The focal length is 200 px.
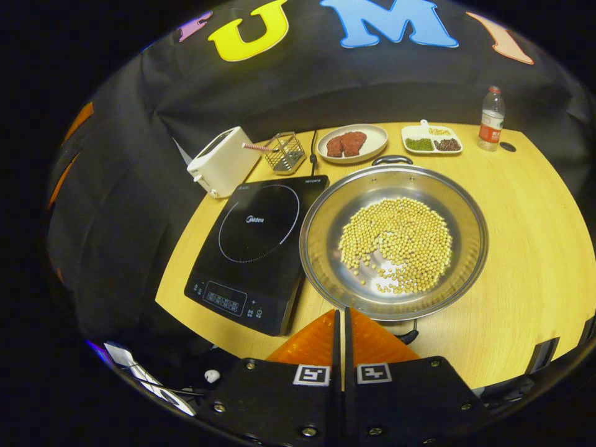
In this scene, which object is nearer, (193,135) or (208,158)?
(208,158)

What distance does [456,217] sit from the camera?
0.24 metres

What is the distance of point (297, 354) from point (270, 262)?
0.27 metres

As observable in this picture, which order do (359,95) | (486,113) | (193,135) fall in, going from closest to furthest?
(486,113) < (359,95) < (193,135)

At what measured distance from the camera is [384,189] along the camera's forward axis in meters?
0.33

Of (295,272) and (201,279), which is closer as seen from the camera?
(295,272)

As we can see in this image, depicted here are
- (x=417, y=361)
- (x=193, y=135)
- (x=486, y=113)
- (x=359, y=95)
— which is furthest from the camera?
(x=193, y=135)

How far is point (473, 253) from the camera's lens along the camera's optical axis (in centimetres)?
18.9

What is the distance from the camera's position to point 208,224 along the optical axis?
572 millimetres

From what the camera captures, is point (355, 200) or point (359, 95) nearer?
point (355, 200)

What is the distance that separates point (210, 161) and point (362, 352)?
22.22 inches

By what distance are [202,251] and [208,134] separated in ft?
1.97

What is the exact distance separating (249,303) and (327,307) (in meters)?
0.13

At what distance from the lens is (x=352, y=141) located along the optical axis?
1.682 feet

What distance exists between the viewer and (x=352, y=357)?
74 millimetres

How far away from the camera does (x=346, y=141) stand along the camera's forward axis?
1.688 ft

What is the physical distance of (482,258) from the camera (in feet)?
0.54

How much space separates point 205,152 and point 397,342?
0.66 meters

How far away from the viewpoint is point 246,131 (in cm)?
73.3

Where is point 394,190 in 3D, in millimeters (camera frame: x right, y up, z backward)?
(171, 69, -324)

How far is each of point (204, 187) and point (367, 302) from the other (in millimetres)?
566

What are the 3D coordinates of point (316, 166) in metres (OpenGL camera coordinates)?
(0.049, 0.184, -0.547)

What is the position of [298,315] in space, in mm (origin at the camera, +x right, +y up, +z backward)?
(-6, -180, -316)
